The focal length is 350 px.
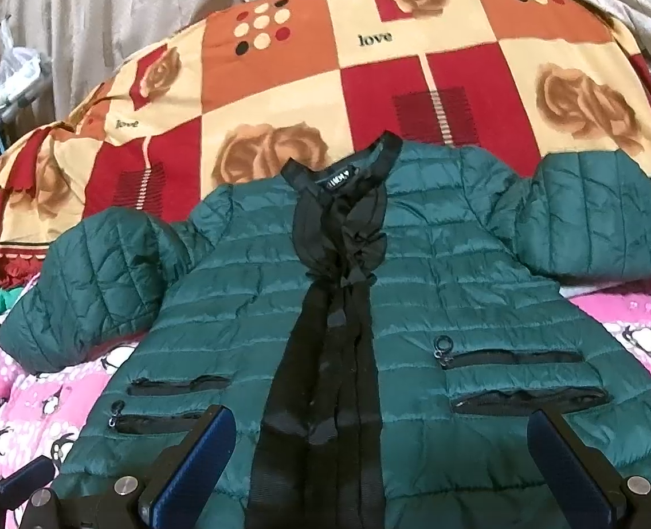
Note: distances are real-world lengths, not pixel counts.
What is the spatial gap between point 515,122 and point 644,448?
471 mm

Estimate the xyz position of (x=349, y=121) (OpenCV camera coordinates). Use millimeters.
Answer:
(31, -221, 516)

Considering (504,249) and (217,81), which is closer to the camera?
(504,249)

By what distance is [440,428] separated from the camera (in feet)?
0.565

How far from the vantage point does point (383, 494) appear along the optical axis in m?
0.142

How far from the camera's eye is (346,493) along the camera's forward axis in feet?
0.483

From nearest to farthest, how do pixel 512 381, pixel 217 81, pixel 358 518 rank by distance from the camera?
pixel 358 518, pixel 512 381, pixel 217 81

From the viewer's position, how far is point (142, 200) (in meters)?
0.599

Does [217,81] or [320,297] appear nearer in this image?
[320,297]

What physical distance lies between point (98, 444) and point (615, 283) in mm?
520

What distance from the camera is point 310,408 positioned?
0.692ft

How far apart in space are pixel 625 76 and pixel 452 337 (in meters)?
0.573

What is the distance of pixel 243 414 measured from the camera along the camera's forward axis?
20.7 centimetres

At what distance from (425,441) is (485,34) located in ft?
1.971

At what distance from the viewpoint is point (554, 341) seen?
0.226m

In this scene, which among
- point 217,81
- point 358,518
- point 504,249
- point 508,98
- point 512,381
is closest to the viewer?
point 358,518

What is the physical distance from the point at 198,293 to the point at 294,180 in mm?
213

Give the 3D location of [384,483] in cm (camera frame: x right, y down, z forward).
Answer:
(2.6, 10.6, 14.7)

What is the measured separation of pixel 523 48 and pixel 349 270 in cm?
47.3

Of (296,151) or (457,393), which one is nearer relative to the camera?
(457,393)

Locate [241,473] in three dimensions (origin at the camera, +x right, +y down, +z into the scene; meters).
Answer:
(-0.049, 0.108, 0.162)

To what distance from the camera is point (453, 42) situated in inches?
18.63

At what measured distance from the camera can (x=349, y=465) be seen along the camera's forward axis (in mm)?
162
